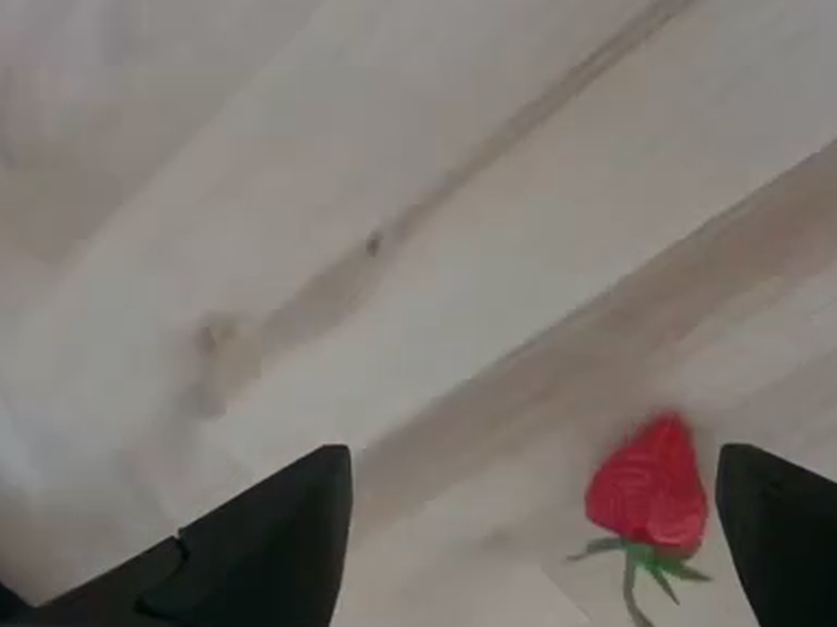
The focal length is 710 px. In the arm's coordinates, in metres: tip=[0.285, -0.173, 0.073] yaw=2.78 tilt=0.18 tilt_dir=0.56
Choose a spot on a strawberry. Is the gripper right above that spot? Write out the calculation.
Strawberry: at (648, 501)
Going straight down, the gripper lands at: (552, 285)
Error right in the image ≈ 0.028 m
Error up in the image ≈ -0.052 m
Image right, in the arm's axes = (cos(yaw), sin(yaw)) = (cos(2.78), sin(2.78)) = (-0.935, 0.354)
Image up, in the arm's axes = (-sin(yaw), cos(yaw)) = (-0.354, -0.935)
Move = error right × image right + error up × image up = 0.028 × (-0.935, 0.354) + (-0.052) × (-0.354, -0.935) = (-0.008, 0.059) m
New position = tip + move = (0.285, -0.173) + (-0.008, 0.059) = (0.277, -0.114) m
Length of the move = √((-0.008)² + 0.059²) = 0.060 m
Lined up (within 0.02 m)? 0.060 ≥ 0.02, so no
